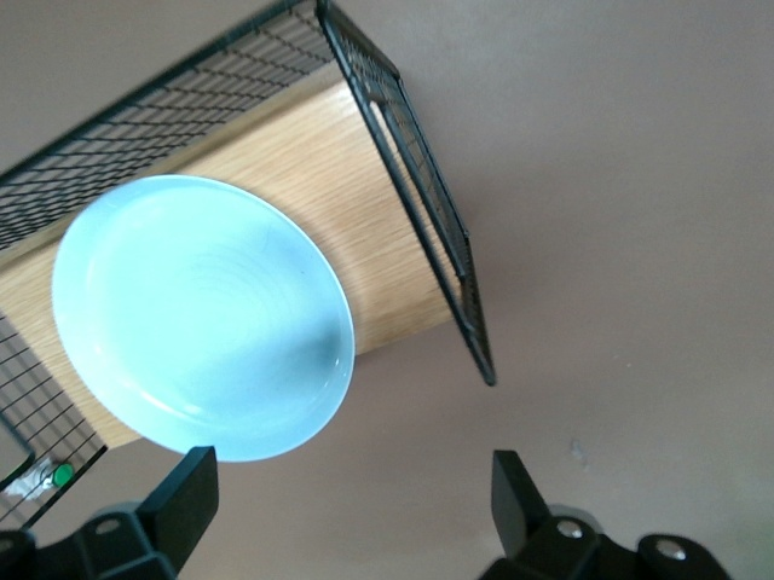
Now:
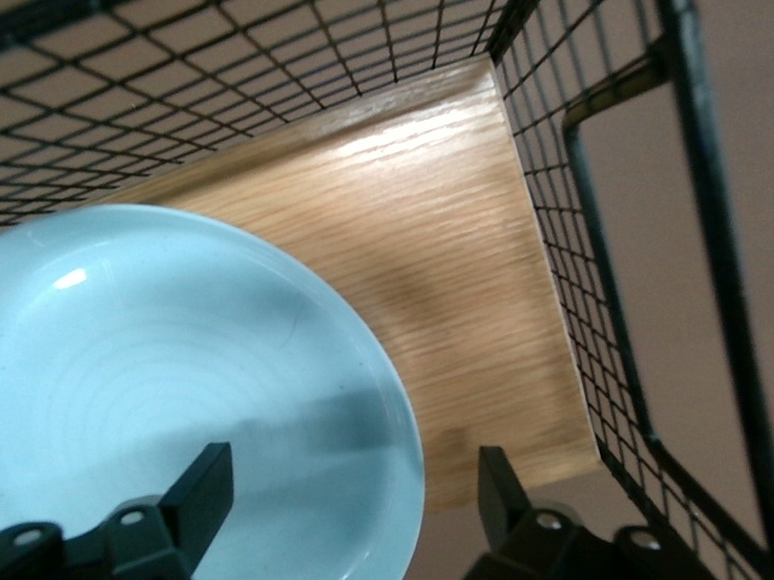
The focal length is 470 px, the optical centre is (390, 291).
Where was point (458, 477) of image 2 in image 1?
[385, 323]
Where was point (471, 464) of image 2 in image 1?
[390, 315]
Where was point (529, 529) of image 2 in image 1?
on the gripper
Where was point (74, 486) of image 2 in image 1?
[160, 348]
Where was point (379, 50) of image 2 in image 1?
[277, 69]
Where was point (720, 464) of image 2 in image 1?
[644, 322]
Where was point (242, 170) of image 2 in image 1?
[221, 145]
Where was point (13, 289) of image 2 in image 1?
[106, 233]
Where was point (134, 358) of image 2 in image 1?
[180, 268]
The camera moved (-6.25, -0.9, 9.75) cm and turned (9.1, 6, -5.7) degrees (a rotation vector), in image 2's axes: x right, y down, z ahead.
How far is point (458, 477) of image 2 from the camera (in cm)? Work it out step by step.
Same point in image 1: (385, 323)
Lens distortion: small
Without the rotation = (385, 323) rotated by (-9.1, -6, 5.7) degrees = (328, 397)
Disparity in x = 328 - 458 = -130 px
Pixels from centre = 328 - 390 = -62 px
Depth = (focal length * move right - pixels from centre * move ahead) / disparity = (470 * (-6.25) - (-62) * 9.75) / (-130) = (-2937.5 - (-604.5)) / (-130) = -2333 / (-130) = 17.9 cm
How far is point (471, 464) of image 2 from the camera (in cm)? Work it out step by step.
Same point in image 1: (390, 315)
Lens distortion: small
Without the rotation = (390, 315) rotated by (-9.1, -6, 5.7) degrees = (334, 389)
Disparity in x = 334 - 471 = -137 px
Pixels from centre = 334 - 390 = -56 px
Depth = (focal length * move right - pixels from centre * move ahead) / disparity = (470 * (-6.25) - (-56) * 9.75) / (-137) = (-2937.5 - (-546)) / (-137) = -2391.5 / (-137) = 17.5 cm
